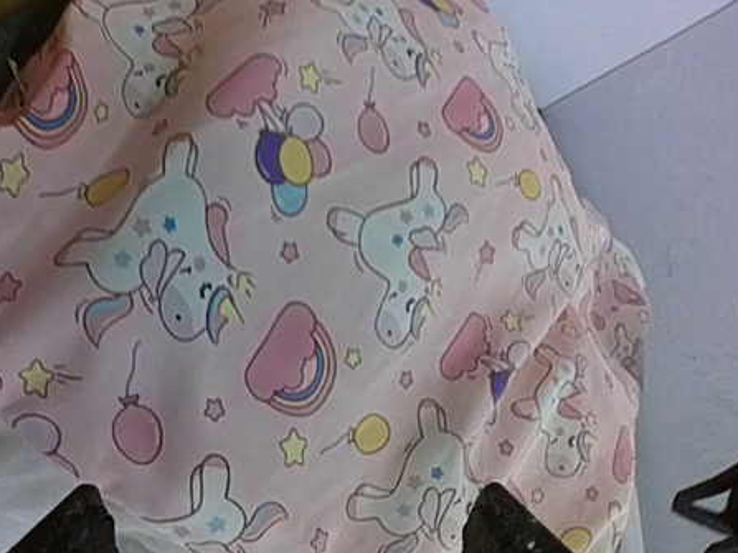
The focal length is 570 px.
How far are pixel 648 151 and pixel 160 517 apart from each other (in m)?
0.81

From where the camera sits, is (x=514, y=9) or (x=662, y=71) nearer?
(x=514, y=9)

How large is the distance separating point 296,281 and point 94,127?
78 mm

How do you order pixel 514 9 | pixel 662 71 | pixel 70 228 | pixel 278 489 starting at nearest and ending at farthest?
pixel 70 228 → pixel 278 489 → pixel 514 9 → pixel 662 71

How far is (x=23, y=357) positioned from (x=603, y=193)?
2.710 ft

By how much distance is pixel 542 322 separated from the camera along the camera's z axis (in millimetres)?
257

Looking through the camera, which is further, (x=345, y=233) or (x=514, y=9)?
(x=514, y=9)

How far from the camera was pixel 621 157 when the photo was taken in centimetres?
78.3

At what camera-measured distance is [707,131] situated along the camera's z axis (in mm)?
687

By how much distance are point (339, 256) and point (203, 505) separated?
0.295 ft

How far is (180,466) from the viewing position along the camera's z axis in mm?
143

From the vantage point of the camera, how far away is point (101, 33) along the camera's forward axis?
15.3 cm

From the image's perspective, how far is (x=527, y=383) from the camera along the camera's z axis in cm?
24.2

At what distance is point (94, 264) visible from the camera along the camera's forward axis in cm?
13.5

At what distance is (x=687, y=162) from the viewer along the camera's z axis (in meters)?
0.71

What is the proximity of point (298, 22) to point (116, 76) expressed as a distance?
0.07 m

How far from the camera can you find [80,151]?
14.3 centimetres

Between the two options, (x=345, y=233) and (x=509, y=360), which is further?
(x=509, y=360)

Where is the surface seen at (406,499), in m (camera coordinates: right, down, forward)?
(0.015, 0.077, 0.186)

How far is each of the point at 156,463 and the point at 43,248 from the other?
65 mm

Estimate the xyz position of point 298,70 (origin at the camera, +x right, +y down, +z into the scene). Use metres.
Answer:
(-0.023, -0.069, 0.180)

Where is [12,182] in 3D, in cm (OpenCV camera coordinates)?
(-9.4, -2.4, 12.7)

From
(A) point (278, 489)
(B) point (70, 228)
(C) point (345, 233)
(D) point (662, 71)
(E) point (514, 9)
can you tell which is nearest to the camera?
(B) point (70, 228)
